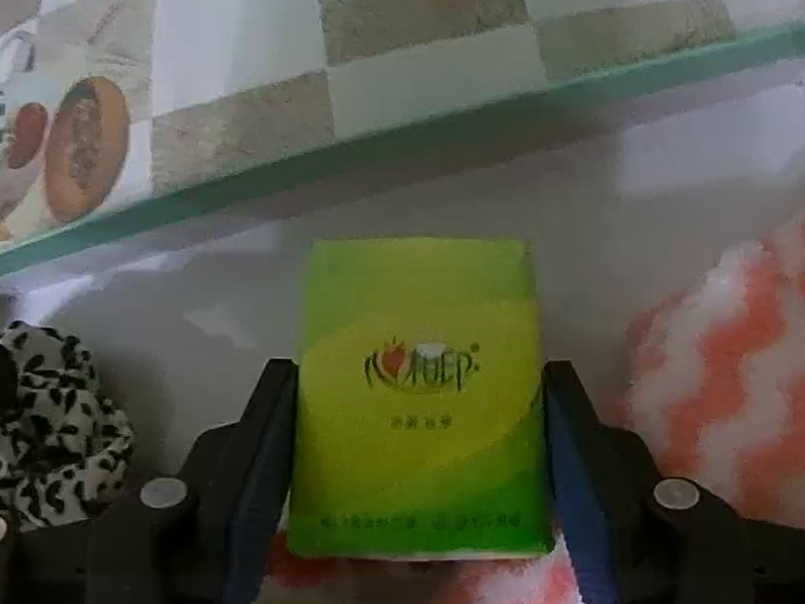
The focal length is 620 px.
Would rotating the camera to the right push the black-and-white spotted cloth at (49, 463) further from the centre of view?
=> yes
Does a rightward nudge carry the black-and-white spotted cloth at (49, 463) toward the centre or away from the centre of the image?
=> toward the centre
